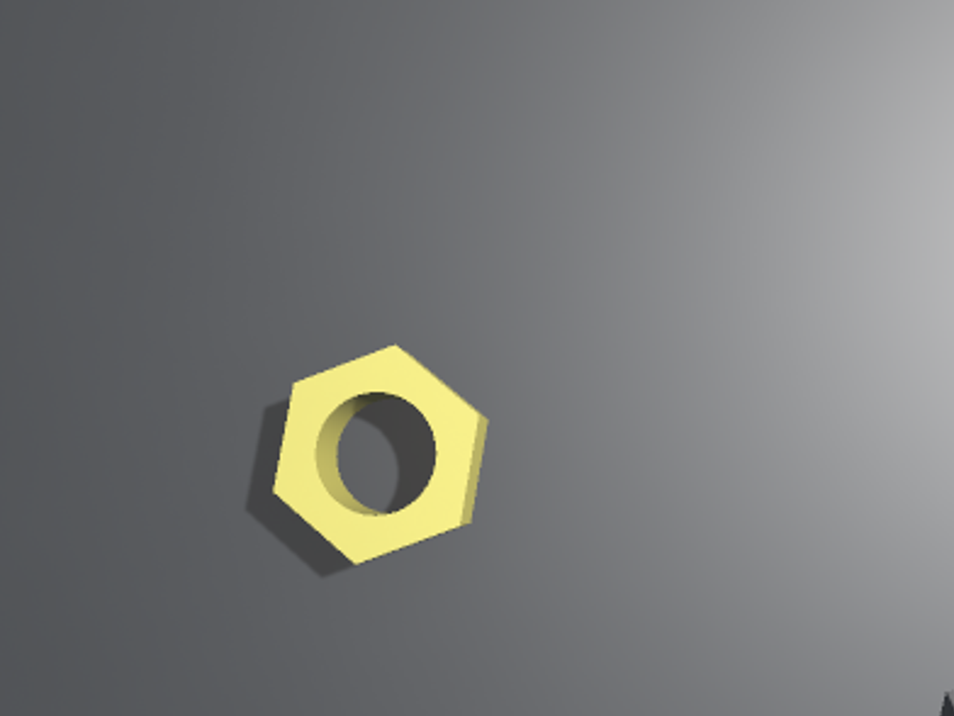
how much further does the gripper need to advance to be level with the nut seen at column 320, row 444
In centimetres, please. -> 12.8 cm
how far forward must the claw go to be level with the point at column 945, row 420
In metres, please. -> 0.134 m
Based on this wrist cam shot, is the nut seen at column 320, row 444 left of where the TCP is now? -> yes
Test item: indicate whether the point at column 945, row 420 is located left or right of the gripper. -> right
